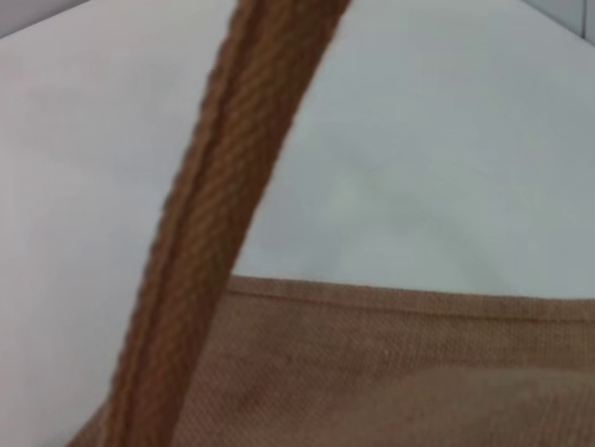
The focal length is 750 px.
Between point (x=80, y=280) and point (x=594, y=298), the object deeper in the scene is point (x=80, y=280).
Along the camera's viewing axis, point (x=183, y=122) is 53.1 cm out.
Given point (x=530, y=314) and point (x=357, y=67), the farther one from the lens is point (x=357, y=67).
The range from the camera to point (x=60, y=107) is 58.4 cm.
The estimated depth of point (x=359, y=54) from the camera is 54.1 cm.
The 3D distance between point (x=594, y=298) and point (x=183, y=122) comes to 30.3 cm.
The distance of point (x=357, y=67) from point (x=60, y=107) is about 23.0 cm.
